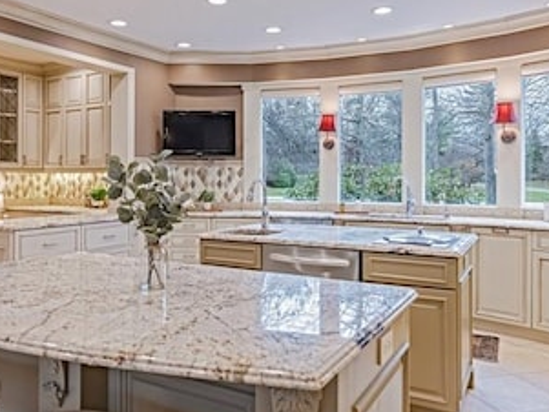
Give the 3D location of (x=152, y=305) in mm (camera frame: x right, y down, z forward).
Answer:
(-371, 300, 1614)

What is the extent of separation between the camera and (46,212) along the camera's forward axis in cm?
633

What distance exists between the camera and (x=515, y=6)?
4.62 meters

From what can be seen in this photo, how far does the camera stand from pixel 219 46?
6.04 meters

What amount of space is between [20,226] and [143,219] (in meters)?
3.29

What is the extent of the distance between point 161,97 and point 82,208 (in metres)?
1.65

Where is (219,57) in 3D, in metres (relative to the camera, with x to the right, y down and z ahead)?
(-0.67, -1.79, 6.46)

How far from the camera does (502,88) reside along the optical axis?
5191 mm

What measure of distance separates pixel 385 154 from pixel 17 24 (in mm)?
3910

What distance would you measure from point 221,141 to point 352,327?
526 cm

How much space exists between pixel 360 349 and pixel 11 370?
48.8 inches

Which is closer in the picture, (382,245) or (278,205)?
(382,245)

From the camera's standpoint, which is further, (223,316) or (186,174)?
(186,174)

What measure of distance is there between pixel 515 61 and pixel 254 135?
116 inches

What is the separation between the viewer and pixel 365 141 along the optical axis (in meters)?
6.20

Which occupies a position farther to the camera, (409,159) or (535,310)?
(409,159)

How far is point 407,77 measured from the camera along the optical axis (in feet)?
19.0

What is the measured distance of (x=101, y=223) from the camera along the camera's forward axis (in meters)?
5.29

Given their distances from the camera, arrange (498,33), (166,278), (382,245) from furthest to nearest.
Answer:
(498,33) > (382,245) > (166,278)

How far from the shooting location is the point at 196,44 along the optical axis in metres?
5.99

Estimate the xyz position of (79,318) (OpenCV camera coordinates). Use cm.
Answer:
(-52, 30, 143)

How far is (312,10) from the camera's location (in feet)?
15.4

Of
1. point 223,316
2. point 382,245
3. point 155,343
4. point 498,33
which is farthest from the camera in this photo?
point 498,33
